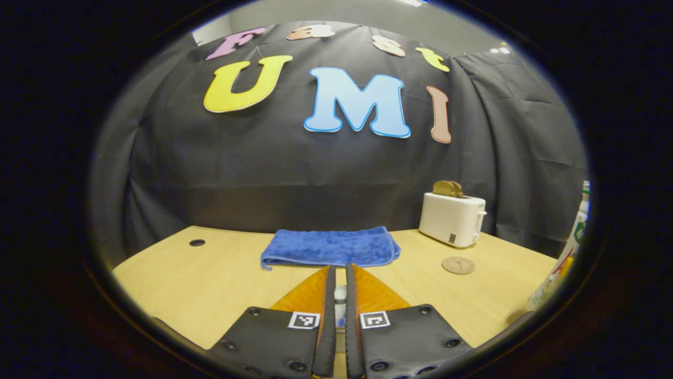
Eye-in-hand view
Q1. Can you tell how far the light wooden table at pixel (210, 284) is from the camera?
A1. I'd estimate 9.5 inches.

Q2. How far away from the viewer does the folded blue towel at pixel (331, 247) sit?
A2. It's about 17.0 inches away.

Q3. The surface at (264, 118) — depth?
A3. Roughly 19.8 inches from the viewpoint.

